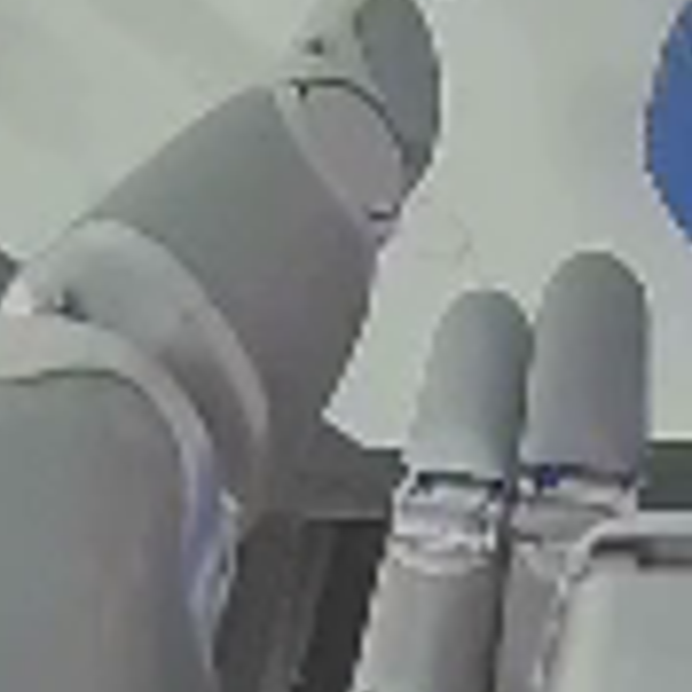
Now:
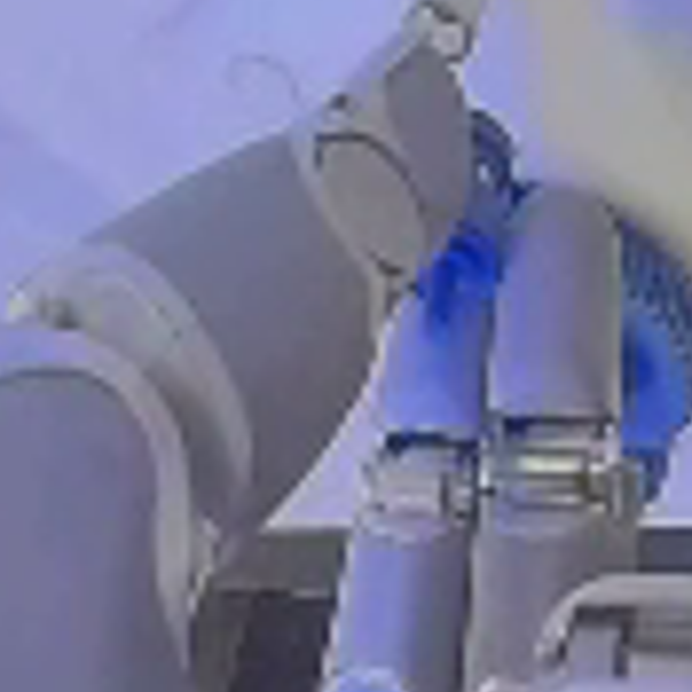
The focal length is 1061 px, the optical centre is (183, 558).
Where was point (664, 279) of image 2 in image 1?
out of view
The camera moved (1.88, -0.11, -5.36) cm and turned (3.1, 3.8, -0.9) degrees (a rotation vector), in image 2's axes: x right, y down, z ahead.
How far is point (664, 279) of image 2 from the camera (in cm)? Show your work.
Match in image 1: out of view, so can't triangulate
Depth by eye ≈ 15.8 cm
